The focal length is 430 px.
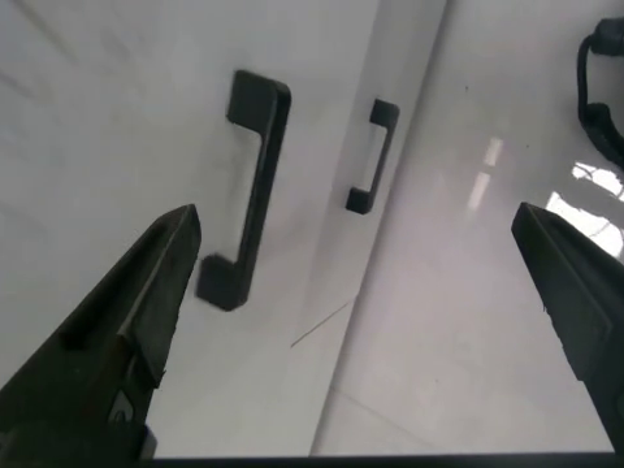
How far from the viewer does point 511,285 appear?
1.731 ft

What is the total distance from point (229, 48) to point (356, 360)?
1.800 feet

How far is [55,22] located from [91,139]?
0.121 feet

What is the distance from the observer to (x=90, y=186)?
15.8 centimetres

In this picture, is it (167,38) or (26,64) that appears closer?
(26,64)

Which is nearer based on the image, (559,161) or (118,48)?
(118,48)

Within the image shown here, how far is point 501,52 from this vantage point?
19.54 inches

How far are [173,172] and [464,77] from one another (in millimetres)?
444

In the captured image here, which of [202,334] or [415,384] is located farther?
[415,384]

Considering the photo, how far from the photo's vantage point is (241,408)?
0.335 meters

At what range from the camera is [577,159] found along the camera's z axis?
47.4cm

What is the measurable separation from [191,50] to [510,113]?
437 mm

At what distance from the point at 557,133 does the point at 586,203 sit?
87 millimetres

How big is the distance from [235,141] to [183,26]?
6.0 centimetres

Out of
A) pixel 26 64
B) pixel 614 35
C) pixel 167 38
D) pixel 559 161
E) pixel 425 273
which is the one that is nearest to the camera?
pixel 26 64

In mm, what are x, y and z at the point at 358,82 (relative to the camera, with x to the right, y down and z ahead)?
(33, -110, 314)

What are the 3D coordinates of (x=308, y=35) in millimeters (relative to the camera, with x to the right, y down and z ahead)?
(-2, -109, 239)

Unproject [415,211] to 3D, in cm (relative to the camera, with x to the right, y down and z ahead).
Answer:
(13.8, -3.0, 57.4)

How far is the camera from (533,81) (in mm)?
484

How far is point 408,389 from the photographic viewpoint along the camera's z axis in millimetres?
615

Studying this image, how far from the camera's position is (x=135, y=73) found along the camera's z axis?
0.515 feet

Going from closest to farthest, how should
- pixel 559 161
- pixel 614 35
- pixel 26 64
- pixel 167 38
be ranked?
pixel 26 64
pixel 167 38
pixel 614 35
pixel 559 161

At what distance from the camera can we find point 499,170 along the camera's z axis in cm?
51.5
